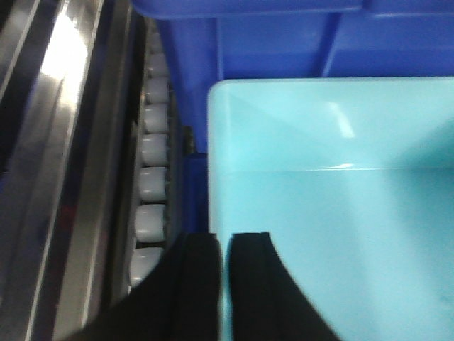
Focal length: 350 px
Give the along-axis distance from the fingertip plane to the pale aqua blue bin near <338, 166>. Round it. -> 19 centimetres
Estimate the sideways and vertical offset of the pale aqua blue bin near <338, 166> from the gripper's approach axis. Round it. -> Right by 11 centimetres / down by 6 centimetres
